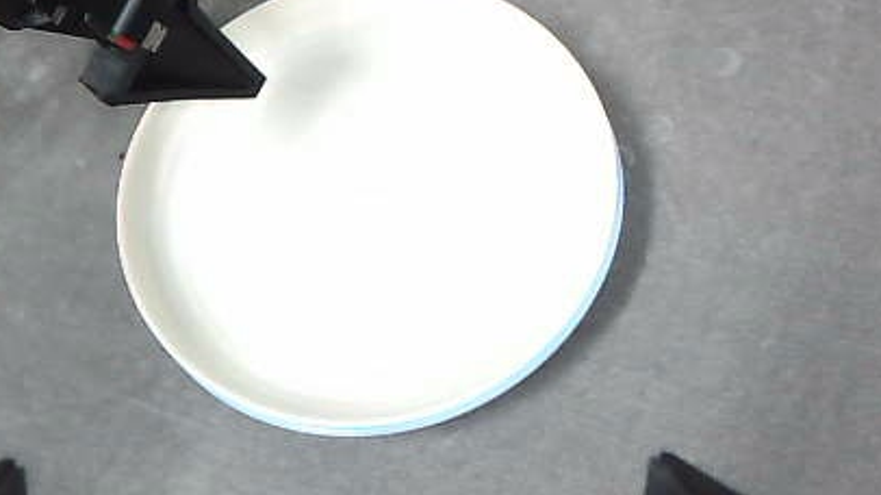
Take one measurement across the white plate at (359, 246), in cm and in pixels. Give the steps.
Physical size ~ 20.2 cm
Edges: (198, 381), (548, 31)
Size in pixels = sqrt((548 - 198)**2 + (381 - 31)**2) = 495 px
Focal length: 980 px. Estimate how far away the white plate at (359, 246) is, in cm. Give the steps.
Depth = focal length * physical size / size in pixels = 980 * 20.2 / 495 = 40.0 cm
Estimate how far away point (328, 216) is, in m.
0.42
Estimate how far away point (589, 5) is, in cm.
44.6
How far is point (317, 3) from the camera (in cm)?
45.4
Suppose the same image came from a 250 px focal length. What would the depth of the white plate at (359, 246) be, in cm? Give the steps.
Depth = focal length * physical size / size in pixels = 250 * 20.2 / 495 = 10.2 cm
